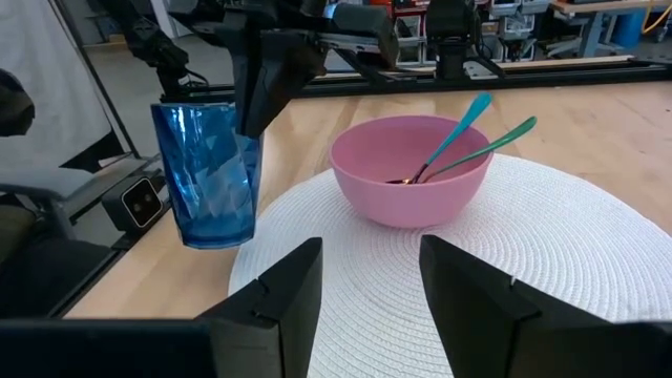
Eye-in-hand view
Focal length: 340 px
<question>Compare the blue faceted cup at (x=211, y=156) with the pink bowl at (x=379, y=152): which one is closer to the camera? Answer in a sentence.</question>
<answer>Looking at the blue faceted cup at (x=211, y=156) and the pink bowl at (x=379, y=152), the camera sits closer to the blue faceted cup.</answer>
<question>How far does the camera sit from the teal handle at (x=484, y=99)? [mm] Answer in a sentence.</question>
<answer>The teal handle at (x=484, y=99) sits 338mm from the camera.</answer>
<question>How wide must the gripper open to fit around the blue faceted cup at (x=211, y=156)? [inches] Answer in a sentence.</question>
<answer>Measured across, the blue faceted cup at (x=211, y=156) comes to 2.9in.</answer>
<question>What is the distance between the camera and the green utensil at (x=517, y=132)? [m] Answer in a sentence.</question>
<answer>The green utensil at (x=517, y=132) lies at roughly 0.272m from the camera.</answer>
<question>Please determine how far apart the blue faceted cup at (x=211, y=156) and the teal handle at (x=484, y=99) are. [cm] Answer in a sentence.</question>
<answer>In the real scene, the blue faceted cup at (x=211, y=156) and the teal handle at (x=484, y=99) are separated by 26.4cm, point to point.</answer>
